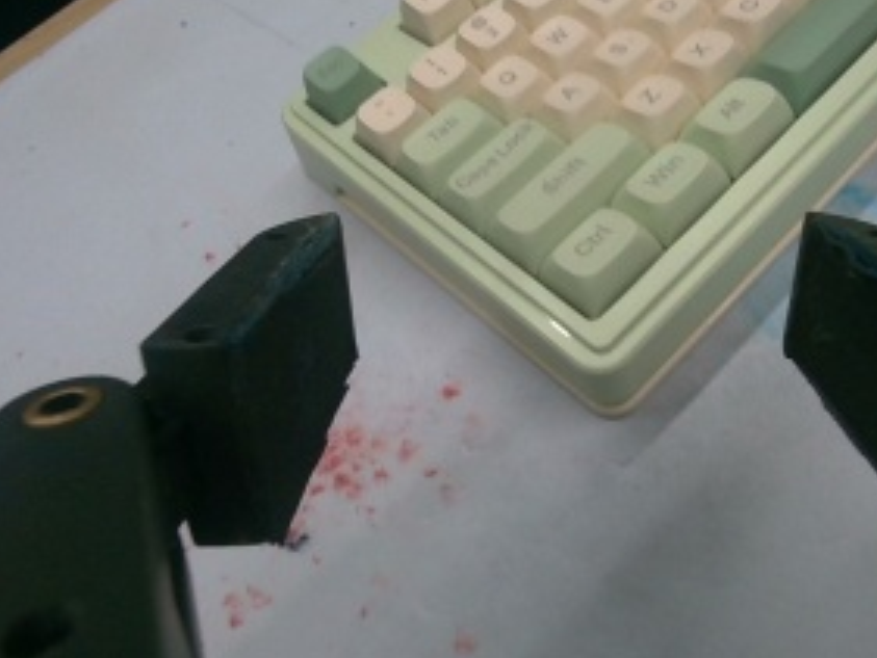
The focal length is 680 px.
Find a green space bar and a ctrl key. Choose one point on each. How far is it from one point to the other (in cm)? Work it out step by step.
Green space bar: at (831, 29), depth ≈ 16.1 cm
Ctrl key: at (607, 251), depth ≈ 14.3 cm
Difference in the image plane ≈ 7.8 cm
Depth difference = 16.1 - 14.3 = 1.8 cm
Straight-line distance = √(difference in the image plane² + depth difference²) = √(7.8² + 1.8²) = 8.0 cm
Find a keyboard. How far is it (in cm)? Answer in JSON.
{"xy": [622, 91], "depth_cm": 17.1}
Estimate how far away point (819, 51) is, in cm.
15.8
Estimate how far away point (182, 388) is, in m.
0.075
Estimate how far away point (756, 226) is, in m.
0.149
